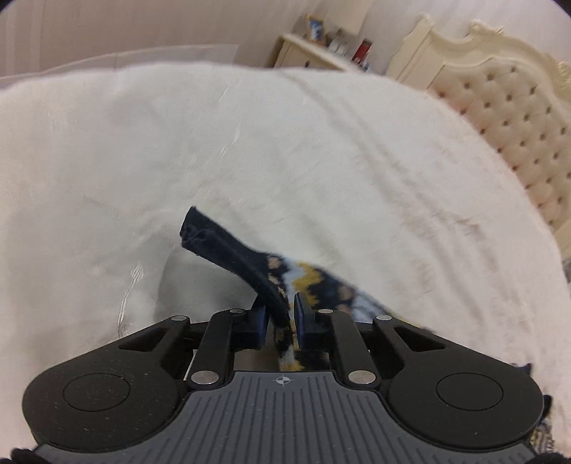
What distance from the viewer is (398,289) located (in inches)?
10.07

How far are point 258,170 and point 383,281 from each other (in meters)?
0.161

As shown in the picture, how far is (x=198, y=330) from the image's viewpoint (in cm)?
9.2

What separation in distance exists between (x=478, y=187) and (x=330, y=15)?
124.4 cm

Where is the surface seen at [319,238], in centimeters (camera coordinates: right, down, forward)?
(3.3, -0.2, 23.6)

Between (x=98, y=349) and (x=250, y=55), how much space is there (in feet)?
4.577

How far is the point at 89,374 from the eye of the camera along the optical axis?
52 mm

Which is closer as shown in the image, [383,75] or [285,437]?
[285,437]

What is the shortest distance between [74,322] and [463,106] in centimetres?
168.1

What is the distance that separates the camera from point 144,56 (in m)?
0.677

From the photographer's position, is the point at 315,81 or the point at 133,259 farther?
the point at 315,81

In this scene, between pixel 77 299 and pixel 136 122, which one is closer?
pixel 77 299

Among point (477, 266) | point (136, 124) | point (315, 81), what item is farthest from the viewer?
point (315, 81)

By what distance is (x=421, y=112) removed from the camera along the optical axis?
0.808m

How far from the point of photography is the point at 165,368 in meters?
0.066

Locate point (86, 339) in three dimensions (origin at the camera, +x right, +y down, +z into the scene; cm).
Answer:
(-10.5, 5.3, 10.9)

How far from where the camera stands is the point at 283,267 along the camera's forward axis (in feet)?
0.654

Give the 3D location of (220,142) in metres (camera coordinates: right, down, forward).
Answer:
(-0.057, -0.092, 0.235)

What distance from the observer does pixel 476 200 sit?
57.4cm

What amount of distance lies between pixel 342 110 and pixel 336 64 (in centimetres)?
89.9

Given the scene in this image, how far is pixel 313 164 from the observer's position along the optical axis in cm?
29.0

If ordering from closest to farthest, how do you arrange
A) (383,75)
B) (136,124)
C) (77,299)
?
(77,299), (136,124), (383,75)

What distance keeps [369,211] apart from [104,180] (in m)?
0.267
